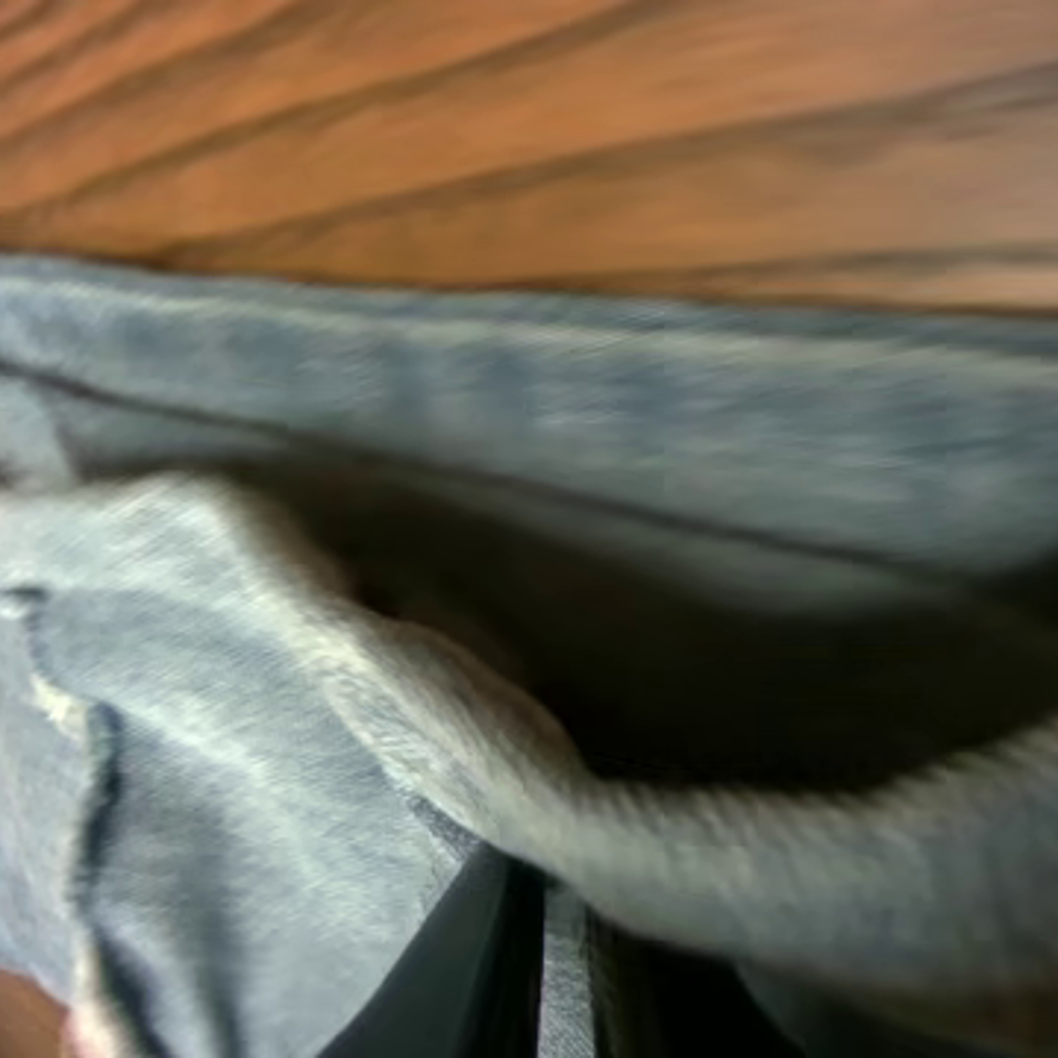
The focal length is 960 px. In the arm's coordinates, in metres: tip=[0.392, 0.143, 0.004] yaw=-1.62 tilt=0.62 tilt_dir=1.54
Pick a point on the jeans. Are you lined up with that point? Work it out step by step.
Jeans: at (601, 824)
Spot straight below the gripper: (618, 814)
Offset right in the image ≈ 0.006 m
Offset up in the image ≈ 0.009 m
Image right, in the arm's axes = (cos(yaw), sin(yaw)) = (cos(-1.62), sin(-1.62)) = (-0.049, -0.999)
Image up, in the arm's axes = (-sin(yaw), cos(yaw)) = (0.999, -0.049)
Move = offset right * image right + offset up * image up = 0.006 * (-0.049, -0.999) + 0.009 * (0.999, -0.049) = (0.009, -0.006) m
Target = tip + move = (0.392, 0.143) + (0.009, -0.006) = (0.401, 0.137) m
Distance to move = sqrt(0.009^2 + (-0.006)^2) = 0.011 m
Lined up (within 0.02 m)? 0.011 < 0.02, so yes
